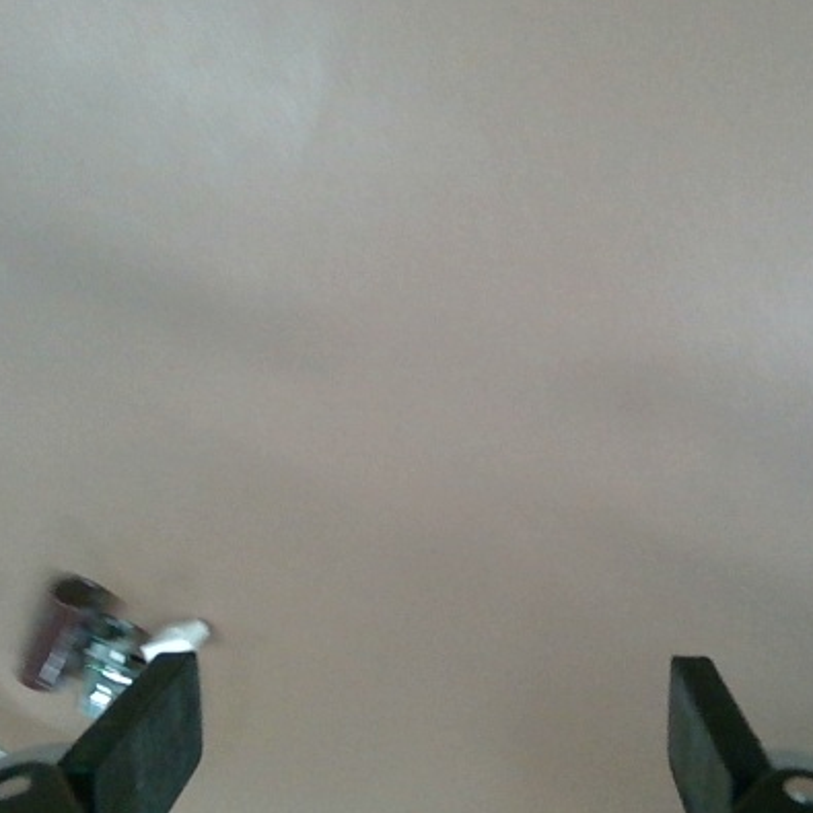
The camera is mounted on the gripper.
| sideways move to the brown cylinder | left: 22.1 cm |
| the brown cylinder forward offset from the gripper tips along the approach axis | 27.9 cm |
